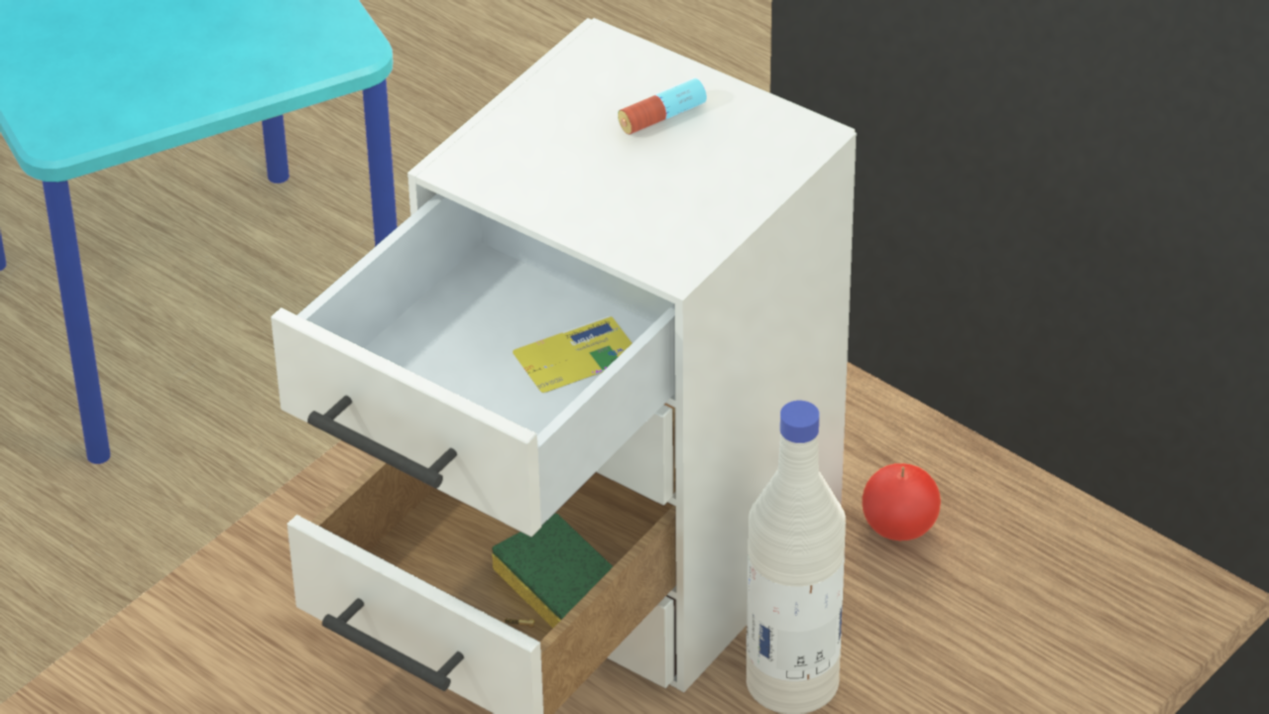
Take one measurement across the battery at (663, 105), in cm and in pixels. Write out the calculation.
Physical size ~ 7.5 cm
Edge pixels: (619, 124), (704, 88)
Size in the image = sqrt((704 - 619)**2 + (124 - 88)**2) = 92 px
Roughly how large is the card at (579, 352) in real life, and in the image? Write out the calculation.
Physical size ~ 8.4 cm
Edge pixels: (526, 372), (626, 336)
Size in the image = sqrt((626 - 526)**2 + (372 - 336)**2) = 106 px
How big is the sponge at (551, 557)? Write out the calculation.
Physical size ~ 7.1 cm
Edge pixels: (517, 593), (576, 532)
Size in the image = sqrt((576 - 517)**2 + (593 - 532)**2) = 85 px
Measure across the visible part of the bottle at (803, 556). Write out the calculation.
Physical size ~ 7.4 cm
Edge pixels: (747, 555), (842, 558)
Size in the image = sqrt((842 - 747)**2 + (558 - 555)**2) = 95 px
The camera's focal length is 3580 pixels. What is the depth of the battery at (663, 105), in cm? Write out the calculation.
Depth = focal length * physical size / size in the image = 3580 * 7.5 / 92 = 291.8 cm
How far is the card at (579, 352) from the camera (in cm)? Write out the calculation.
Depth = focal length * physical size / size in the image = 3580 * 8.4 / 106 = 283.7 cm
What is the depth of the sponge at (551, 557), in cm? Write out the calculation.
Depth = focal length * physical size / size in the image = 3580 * 7.1 / 85 = 299.0 cm
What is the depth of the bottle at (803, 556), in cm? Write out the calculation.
Depth = focal length * physical size / size in the image = 3580 * 7.4 / 95 = 278.9 cm
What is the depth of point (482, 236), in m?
2.826
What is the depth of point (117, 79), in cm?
399.3
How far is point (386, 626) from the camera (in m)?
2.771
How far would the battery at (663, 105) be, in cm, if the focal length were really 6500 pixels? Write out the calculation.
Depth = focal length * physical size / size in the image = 6500 * 7.5 / 92 = 529.9 cm
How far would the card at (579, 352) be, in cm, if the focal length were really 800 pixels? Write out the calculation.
Depth = focal length * physical size / size in the image = 800 * 8.4 / 106 = 63.4 cm
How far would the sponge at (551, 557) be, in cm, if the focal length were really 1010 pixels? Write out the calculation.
Depth = focal length * physical size / size in the image = 1010 * 7.1 / 85 = 84.4 cm
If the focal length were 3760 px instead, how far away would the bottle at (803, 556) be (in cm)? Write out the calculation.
Depth = focal length * physical size / size in the image = 3760 * 7.4 / 95 = 292.9 cm
